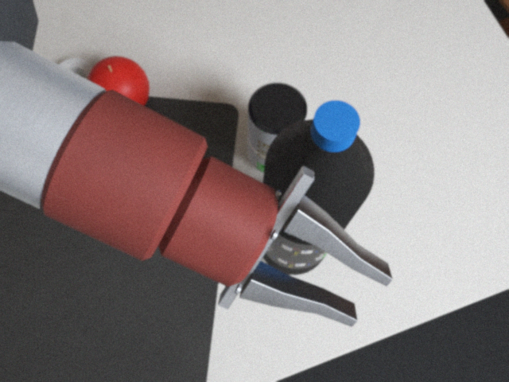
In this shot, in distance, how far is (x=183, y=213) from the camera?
7.84 inches

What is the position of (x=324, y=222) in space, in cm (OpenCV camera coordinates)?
(3.2, 1.4, 21.9)

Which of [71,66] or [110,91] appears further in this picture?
[71,66]

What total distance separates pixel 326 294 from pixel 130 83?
17.44 inches

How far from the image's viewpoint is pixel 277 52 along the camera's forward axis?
27.41 inches

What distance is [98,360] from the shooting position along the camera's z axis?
0.547 meters

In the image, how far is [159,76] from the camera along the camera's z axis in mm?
679

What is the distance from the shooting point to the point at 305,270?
56.3cm

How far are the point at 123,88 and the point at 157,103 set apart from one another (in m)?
0.075

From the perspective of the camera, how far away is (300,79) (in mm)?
681

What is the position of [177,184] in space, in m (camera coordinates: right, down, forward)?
(-0.031, -0.003, 0.193)

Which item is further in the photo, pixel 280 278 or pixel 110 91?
pixel 280 278

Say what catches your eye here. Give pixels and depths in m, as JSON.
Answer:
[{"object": "can", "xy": [271, 117], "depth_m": 0.522}]

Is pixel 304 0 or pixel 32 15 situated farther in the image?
pixel 304 0

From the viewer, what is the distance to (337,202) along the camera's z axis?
356 millimetres

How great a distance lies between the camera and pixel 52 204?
19.4 centimetres

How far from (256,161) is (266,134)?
8.9cm

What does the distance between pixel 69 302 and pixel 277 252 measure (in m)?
0.262
